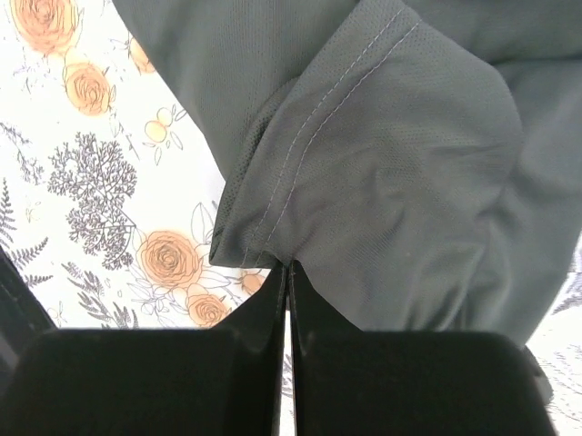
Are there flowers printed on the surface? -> Yes, the white surface has printed flowers.
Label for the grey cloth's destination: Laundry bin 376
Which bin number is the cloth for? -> Bin 376
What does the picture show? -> A black gripper is at the edge of a folded grey cloth lying on a white surface with a floral print.
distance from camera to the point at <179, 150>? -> 7.7 in, roughly.
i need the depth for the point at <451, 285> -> Close to 7.5 in.
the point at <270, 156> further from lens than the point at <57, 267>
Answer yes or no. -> No.
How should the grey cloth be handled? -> Pinch an edge and lift gently
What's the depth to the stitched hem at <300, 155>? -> It's about 5.8 in away.
